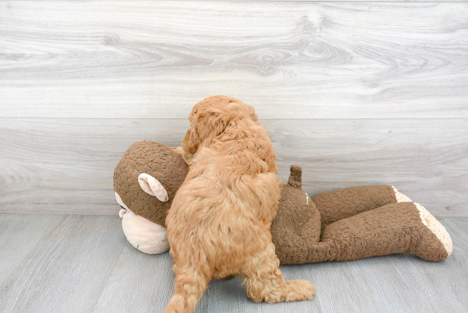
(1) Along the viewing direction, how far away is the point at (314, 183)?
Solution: roughly 0.961m
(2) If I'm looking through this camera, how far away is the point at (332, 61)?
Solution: roughly 0.878m
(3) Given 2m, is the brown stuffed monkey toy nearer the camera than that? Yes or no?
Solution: yes
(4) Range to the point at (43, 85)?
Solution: roughly 0.896m
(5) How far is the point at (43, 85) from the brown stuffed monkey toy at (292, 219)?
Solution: roughly 0.567m
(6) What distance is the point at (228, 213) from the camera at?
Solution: roughly 0.658m
